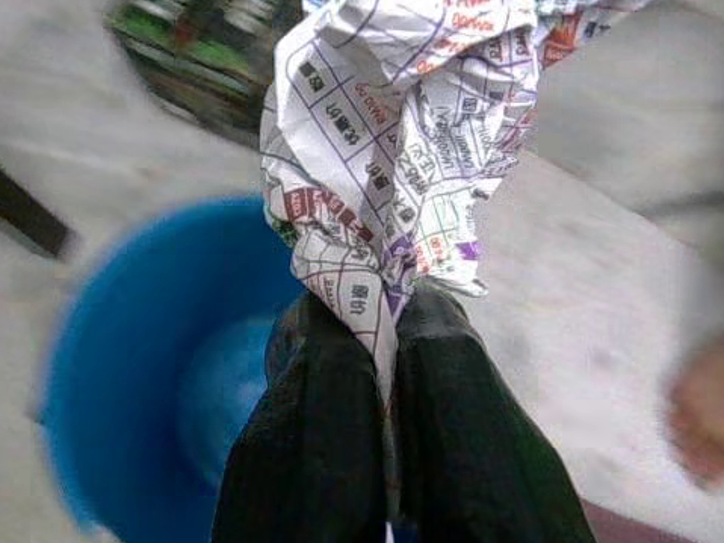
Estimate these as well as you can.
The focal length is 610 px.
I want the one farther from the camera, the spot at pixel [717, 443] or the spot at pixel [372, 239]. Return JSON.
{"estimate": "spot at pixel [717, 443]"}

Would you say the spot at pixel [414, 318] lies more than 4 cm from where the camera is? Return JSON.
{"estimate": true}

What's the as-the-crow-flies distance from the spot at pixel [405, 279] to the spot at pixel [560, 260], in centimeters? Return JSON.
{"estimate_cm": 65.3}

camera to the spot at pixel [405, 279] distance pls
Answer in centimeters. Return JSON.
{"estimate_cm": 7.8}

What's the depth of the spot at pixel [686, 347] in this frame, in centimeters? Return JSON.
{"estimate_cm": 67.8}

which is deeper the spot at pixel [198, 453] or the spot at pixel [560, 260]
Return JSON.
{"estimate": "spot at pixel [560, 260]"}

